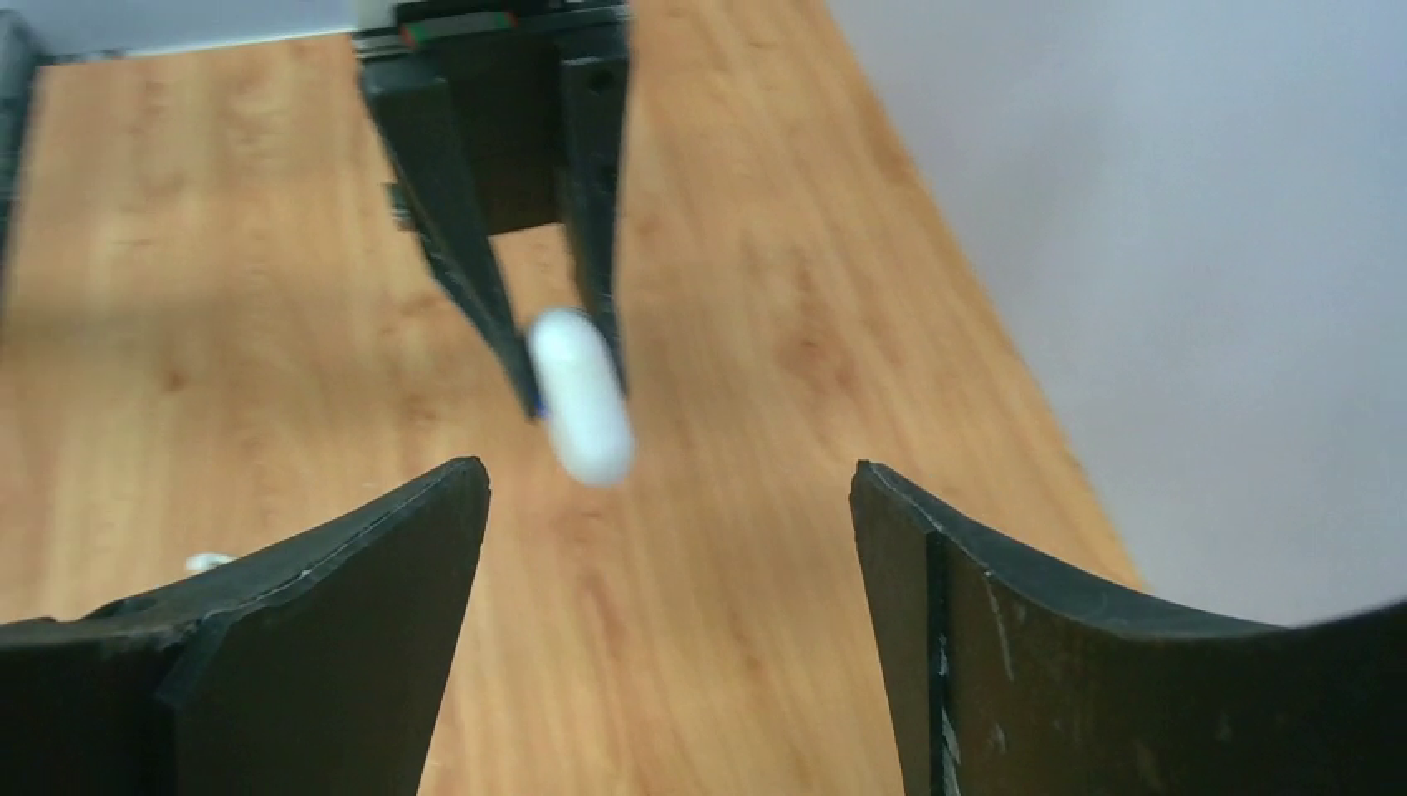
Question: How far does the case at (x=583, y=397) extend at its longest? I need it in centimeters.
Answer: around 6.4 cm

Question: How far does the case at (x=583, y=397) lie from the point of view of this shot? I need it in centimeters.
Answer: It's about 23.8 cm away.

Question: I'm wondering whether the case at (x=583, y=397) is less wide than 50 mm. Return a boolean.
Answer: true

